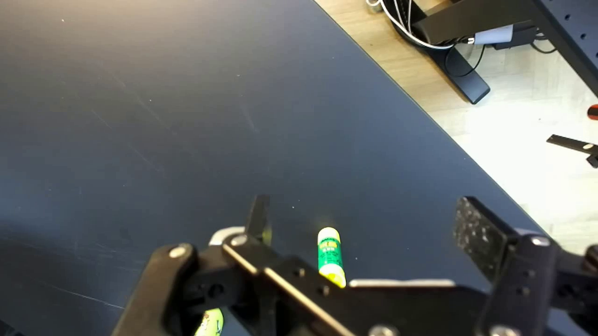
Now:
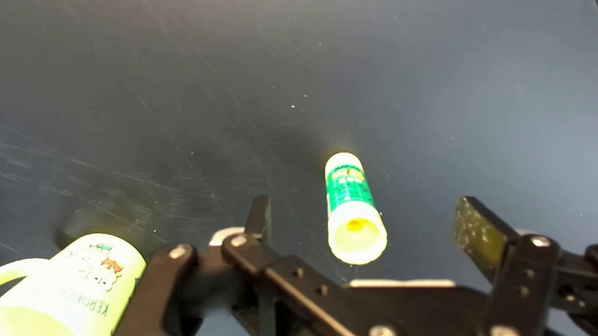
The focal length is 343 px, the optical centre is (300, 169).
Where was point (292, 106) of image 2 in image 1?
[293, 207]
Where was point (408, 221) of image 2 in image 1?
[374, 260]
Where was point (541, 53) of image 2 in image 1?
[422, 159]
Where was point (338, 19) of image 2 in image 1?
[309, 160]
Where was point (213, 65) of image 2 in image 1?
[246, 192]
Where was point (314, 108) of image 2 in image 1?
[305, 205]
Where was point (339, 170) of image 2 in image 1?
[323, 242]
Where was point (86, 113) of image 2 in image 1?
[178, 228]
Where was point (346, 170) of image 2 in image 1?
[326, 242]
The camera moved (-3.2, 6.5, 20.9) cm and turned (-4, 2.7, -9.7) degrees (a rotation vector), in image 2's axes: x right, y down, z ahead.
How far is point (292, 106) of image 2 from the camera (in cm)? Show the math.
Same point in image 1: (293, 207)
Lens distortion: small
Without the rotation = (293, 207) rotated by (4, -2.7, 9.7) degrees = (273, 180)
Disparity in y = 180 - 106 = 74 px
Pixels from centre = 180 - 169 = 11 px
Depth = (focal length * move down - pixels from centre * move ahead) / disparity = (343 * 6.5 - 11 * 20.9) / 74 = (2229.5 - 229.9) / 74 = 1999.6 / 74 = 27.0 cm
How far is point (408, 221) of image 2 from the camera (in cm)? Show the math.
Same point in image 1: (374, 260)
Lens distortion: small
Without the rotation = (374, 260) rotated by (4, -2.7, 9.7) degrees = (342, 244)
Disparity in x = 342 - 408 = -66 px
Pixels from centre = 342 - 300 = 42 px
Depth = (focal length * move right - pixels from centre * move ahead) / disparity = (343 * (-3.2) - 42 * 20.9) / (-66) = (-1097.6 - 877.8) / (-66) = -1975.4 / (-66) = 29.9 cm
